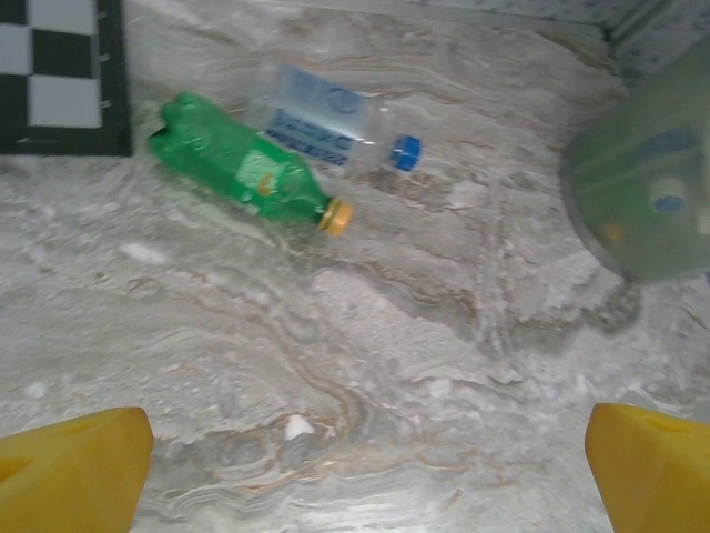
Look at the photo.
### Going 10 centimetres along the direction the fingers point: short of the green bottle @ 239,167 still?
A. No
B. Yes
B.

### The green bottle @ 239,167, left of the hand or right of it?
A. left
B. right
A.

